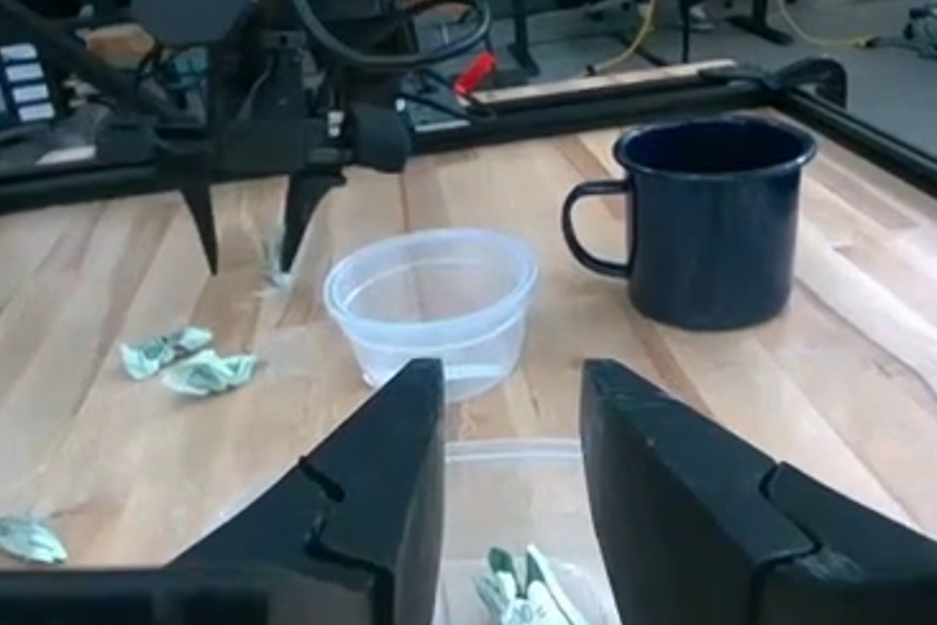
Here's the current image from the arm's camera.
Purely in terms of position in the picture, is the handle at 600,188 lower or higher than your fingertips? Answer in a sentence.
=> In the picture, the handle at 600,188 appears higher than the fingertips.
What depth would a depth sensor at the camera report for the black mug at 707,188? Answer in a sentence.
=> It's about 0.400 m away.
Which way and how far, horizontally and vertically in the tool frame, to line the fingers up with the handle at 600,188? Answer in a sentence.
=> You'd move 0.070 m to the right and 0.065 m down.
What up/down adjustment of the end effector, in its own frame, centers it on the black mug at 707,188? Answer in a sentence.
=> Go 0.050 m down.
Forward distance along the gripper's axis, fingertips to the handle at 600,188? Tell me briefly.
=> 0.347 m.
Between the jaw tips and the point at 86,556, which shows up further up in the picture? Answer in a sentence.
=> In the picture, the jaw tips appear further up.
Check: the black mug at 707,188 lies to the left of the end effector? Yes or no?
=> No.
